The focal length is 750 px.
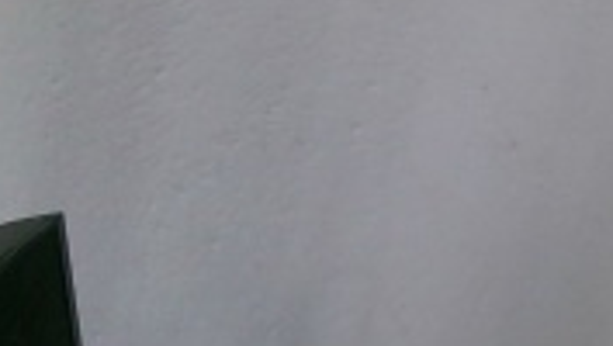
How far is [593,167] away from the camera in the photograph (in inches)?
9.35

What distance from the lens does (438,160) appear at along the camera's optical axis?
237 mm

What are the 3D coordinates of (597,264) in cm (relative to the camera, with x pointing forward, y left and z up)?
(24.1, -9.7, -3.1)

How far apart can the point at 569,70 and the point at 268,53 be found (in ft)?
0.31

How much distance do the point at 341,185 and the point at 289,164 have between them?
0.058ft

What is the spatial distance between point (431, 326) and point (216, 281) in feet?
0.23

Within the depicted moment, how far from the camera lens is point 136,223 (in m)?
0.24

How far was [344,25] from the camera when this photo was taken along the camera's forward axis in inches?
9.14

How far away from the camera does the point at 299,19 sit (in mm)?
232

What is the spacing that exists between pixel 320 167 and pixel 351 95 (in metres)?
0.03

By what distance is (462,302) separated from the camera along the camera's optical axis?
0.794 feet

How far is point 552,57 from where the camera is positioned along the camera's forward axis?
234 millimetres

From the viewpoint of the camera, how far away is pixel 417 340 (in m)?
0.24

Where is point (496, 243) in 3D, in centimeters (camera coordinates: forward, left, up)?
(24.0, -6.2, -2.3)

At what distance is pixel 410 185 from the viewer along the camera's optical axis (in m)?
0.24

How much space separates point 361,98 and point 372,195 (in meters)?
0.03

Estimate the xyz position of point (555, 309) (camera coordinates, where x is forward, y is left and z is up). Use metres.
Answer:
(0.242, -0.083, -0.046)

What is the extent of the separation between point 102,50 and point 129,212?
0.163 ft
